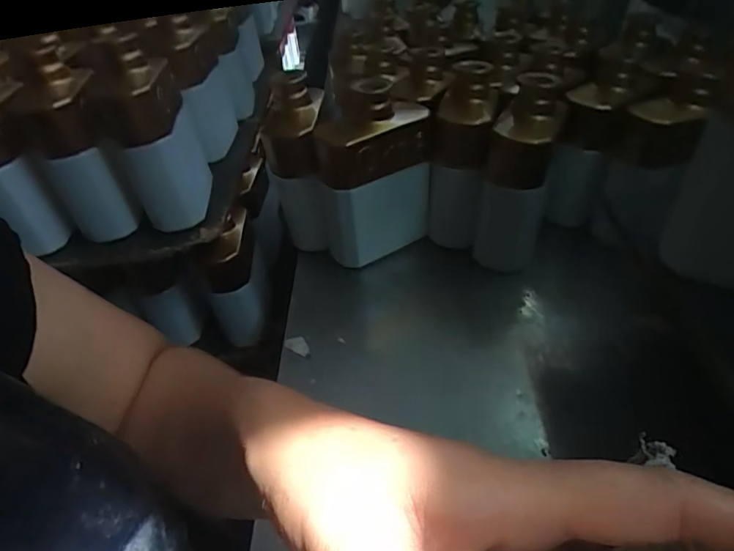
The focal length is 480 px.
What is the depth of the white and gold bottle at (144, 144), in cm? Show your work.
Opposite edges: (116, 60), (183, 230)
True size ≈ 17.1 cm
Apparent size = √((183 − 116)² + (230 − 60)²) = 183 px
Depth = focal length × true size ÷ apparent size = 480 × 17.1 ÷ 183 = 44.9 cm
